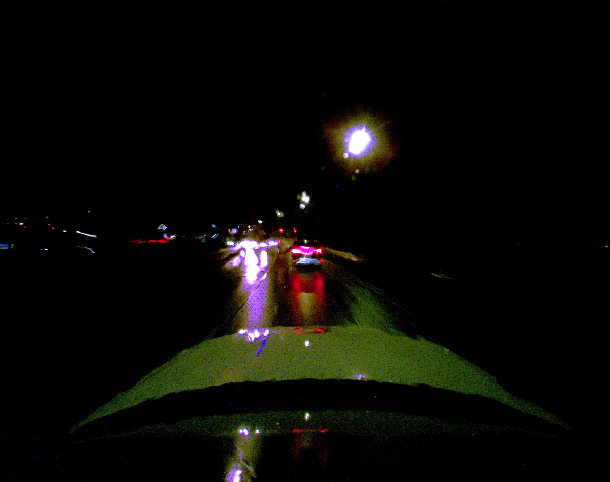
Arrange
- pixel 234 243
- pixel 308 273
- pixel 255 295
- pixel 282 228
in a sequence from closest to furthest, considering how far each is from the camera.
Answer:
pixel 255 295, pixel 308 273, pixel 282 228, pixel 234 243

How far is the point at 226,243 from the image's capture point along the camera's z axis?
174 ft

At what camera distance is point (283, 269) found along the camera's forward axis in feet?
38.1

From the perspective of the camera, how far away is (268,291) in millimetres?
7161

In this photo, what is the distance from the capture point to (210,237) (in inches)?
1387

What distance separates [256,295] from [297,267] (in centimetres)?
501

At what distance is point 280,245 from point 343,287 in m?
23.5

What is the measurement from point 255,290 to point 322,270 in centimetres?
485

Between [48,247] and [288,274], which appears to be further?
[48,247]

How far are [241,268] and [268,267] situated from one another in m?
1.51

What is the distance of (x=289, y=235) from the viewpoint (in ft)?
100

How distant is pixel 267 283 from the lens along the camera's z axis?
843 centimetres

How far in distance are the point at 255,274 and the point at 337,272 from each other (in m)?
3.81

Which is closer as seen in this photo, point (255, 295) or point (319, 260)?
point (255, 295)

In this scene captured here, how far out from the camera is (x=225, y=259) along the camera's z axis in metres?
18.0

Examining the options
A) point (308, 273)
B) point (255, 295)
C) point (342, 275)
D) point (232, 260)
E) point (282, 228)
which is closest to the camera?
point (255, 295)

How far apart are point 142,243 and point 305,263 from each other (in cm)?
2212

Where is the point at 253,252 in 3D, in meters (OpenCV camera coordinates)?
(-8.41, 1.88, 34.14)

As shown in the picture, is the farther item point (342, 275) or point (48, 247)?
point (48, 247)

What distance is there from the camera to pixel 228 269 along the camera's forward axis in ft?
42.5

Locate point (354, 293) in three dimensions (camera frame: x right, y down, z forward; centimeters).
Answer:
(129, 153, 655)

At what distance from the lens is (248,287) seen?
25.1ft

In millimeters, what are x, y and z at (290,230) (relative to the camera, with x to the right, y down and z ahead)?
(-2496, -1204, 30624)
